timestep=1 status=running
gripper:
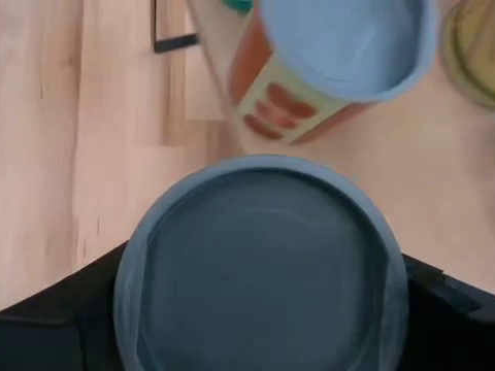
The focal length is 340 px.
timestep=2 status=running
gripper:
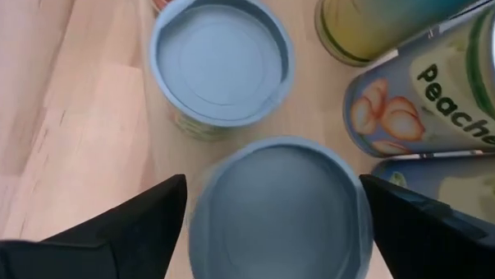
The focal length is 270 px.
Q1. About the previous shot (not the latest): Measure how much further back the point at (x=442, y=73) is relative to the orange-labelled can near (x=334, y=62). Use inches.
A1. Around 3.1 inches, I think.

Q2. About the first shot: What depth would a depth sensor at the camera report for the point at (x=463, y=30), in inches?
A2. Close to 7.2 inches.

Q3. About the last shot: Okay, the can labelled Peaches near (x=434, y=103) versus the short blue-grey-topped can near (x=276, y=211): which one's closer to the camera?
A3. I'd say the short blue-grey-topped can.

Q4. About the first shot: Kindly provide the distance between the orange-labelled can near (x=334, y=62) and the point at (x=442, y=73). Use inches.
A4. I get 4.5 inches.

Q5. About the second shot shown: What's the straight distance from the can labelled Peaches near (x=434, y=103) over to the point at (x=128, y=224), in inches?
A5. Close to 5.5 inches.

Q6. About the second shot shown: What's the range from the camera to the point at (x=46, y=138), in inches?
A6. Roughly 10.8 inches.

